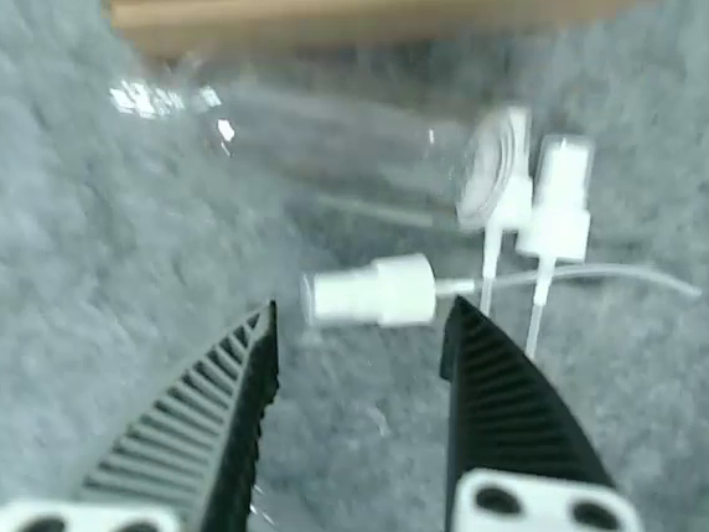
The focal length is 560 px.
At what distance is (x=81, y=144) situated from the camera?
6.40 inches

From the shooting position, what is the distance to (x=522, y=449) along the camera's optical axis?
0.09m

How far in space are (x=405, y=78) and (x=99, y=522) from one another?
0.14 meters

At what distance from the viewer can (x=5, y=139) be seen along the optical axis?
0.525 feet

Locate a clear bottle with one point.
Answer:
[314, 146]

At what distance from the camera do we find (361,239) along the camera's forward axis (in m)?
0.18

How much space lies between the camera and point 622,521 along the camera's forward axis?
72 mm

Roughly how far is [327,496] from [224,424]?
0.13 meters

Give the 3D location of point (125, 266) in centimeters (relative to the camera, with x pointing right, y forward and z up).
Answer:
(-7.1, 17.3, 0.0)

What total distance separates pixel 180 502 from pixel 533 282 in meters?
0.14

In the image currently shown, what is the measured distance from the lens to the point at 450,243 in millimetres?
185

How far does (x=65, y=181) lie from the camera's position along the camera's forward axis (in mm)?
165

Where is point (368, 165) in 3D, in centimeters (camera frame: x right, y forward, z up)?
(0.4, 17.4, 3.1)

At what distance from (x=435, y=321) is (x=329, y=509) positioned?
0.08m

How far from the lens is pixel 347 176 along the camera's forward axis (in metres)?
0.17
